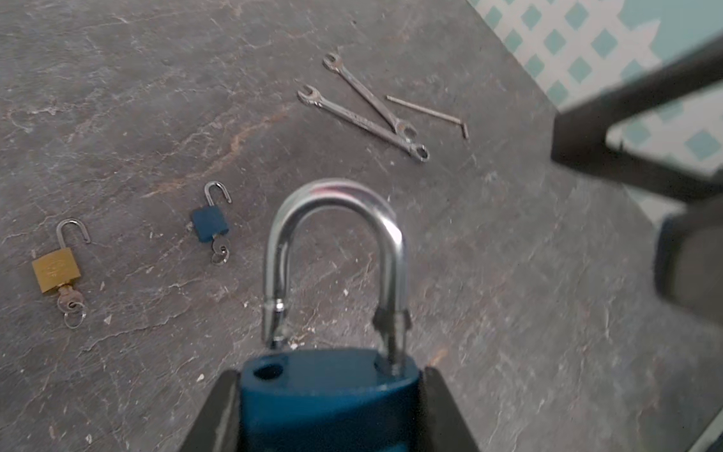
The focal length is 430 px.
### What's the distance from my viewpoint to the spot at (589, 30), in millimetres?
about 654 millimetres

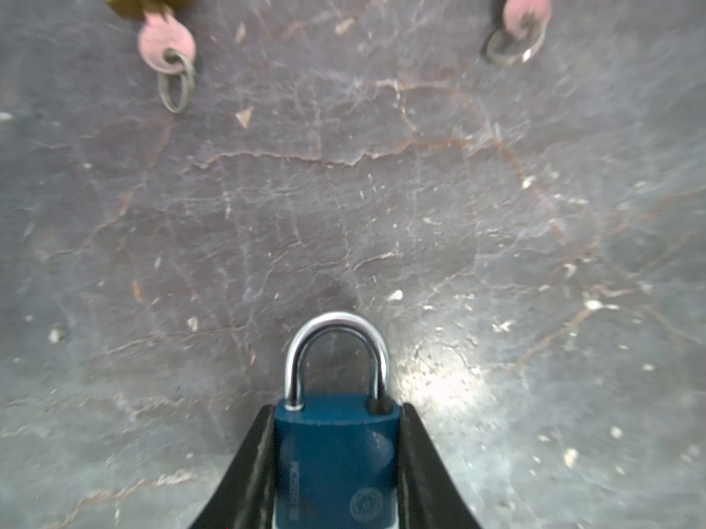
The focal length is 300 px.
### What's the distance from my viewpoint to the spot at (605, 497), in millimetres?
about 123 millimetres

